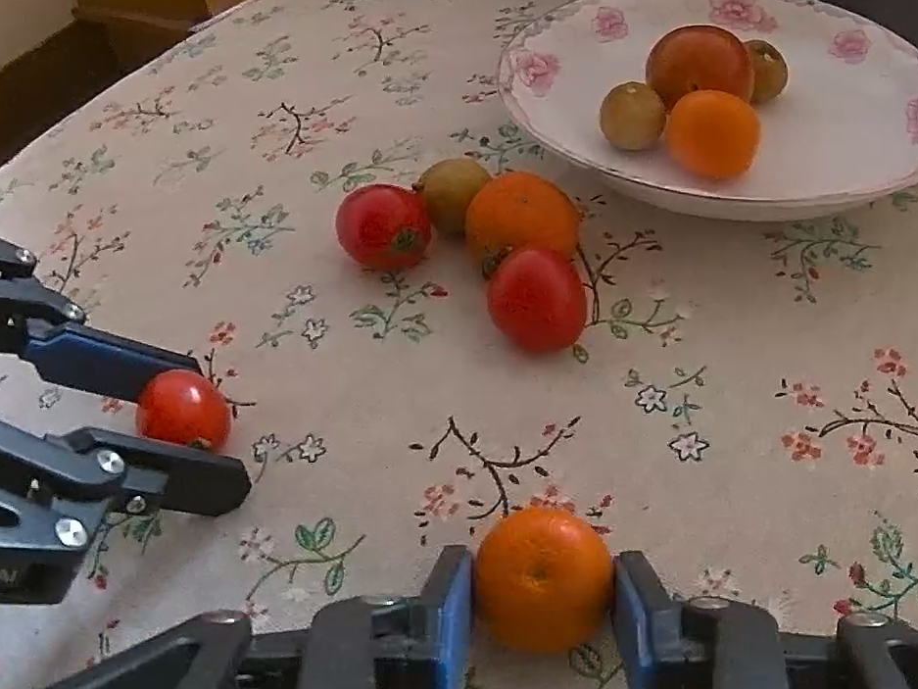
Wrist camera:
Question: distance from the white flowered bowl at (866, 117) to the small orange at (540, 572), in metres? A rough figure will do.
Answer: About 0.24 metres.

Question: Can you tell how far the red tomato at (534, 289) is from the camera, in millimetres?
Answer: About 204 millimetres.

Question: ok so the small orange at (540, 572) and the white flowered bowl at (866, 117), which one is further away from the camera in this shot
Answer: The white flowered bowl.

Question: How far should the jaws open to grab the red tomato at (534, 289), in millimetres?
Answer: About 30 millimetres.

